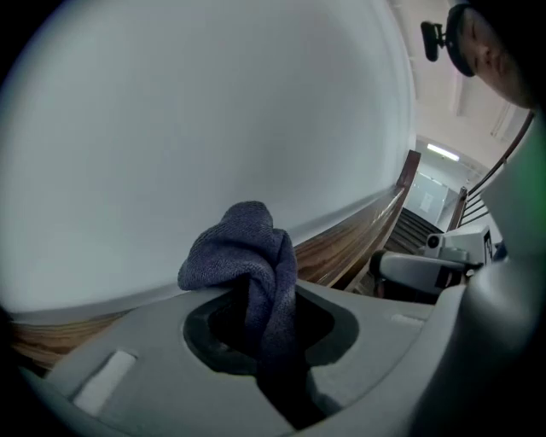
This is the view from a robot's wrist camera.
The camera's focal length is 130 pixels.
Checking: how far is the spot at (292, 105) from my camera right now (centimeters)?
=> 13.2
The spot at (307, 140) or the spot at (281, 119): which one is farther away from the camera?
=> spot at (307, 140)
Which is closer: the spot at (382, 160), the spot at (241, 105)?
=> spot at (241, 105)
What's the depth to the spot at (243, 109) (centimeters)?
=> 10.9
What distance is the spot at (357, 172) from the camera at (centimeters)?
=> 31.3
